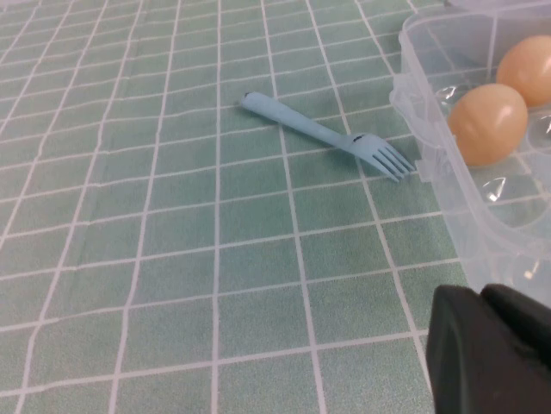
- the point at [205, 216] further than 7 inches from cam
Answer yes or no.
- yes
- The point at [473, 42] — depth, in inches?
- 14.9 inches
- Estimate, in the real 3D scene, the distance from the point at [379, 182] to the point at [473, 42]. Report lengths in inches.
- 5.3 inches
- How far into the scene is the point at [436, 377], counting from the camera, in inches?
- 4.4 inches
